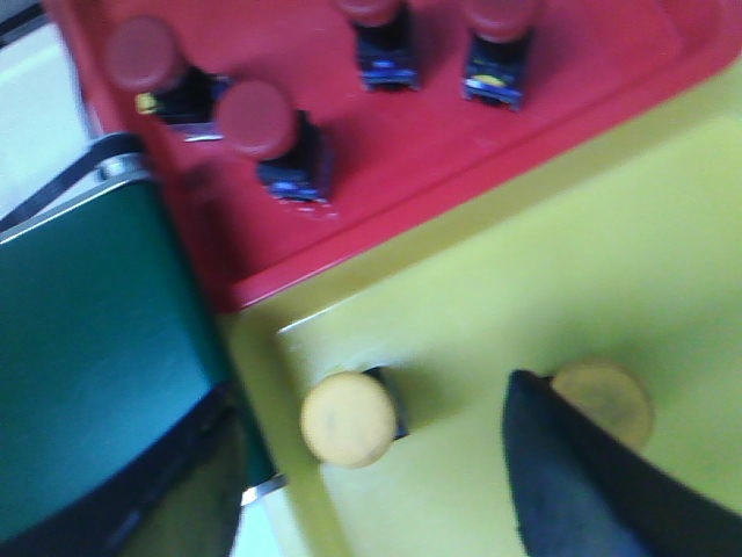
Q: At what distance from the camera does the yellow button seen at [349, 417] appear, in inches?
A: Depth: 9 inches.
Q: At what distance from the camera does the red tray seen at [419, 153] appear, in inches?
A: Depth: 13 inches.
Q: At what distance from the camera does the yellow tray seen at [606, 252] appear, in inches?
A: Depth: 12 inches.
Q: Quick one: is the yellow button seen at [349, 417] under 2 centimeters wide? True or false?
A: false
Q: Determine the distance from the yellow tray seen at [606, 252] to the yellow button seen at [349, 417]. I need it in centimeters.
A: Around 16 centimeters, point to point.
